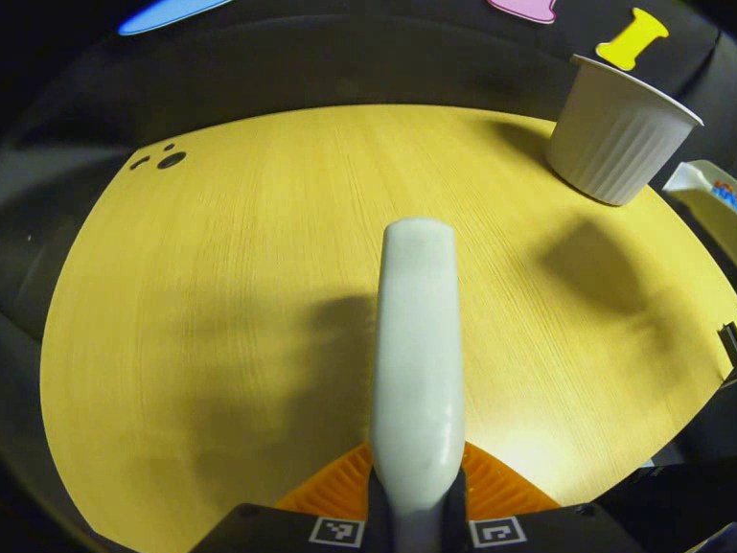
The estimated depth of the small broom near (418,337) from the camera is 0.12 metres.
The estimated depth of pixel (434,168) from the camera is 0.37 metres.
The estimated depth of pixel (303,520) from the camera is 0.06 metres.
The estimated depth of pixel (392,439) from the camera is 0.10 metres.
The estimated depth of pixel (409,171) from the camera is 0.36 metres.
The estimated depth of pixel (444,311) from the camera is 0.12 metres.
